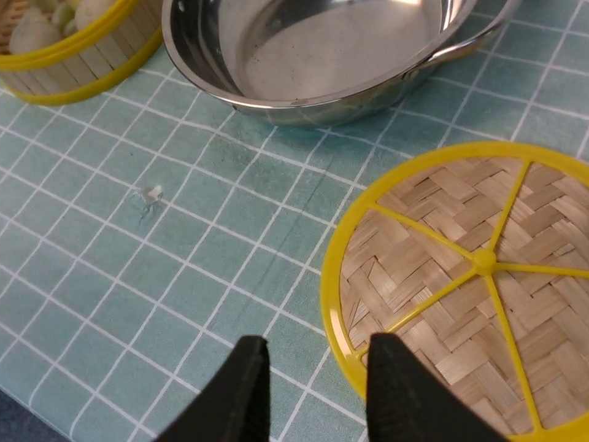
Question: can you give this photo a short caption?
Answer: kitchenware on a checked green surface

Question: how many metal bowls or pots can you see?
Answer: just one

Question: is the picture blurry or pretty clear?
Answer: pretty clear

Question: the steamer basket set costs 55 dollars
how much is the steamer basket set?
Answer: the steamer basket set is 55 dollars.

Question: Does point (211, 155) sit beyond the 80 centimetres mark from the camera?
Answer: no

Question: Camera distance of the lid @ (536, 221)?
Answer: about 35.7 centimetres

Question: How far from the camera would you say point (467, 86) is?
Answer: about 45.3 centimetres

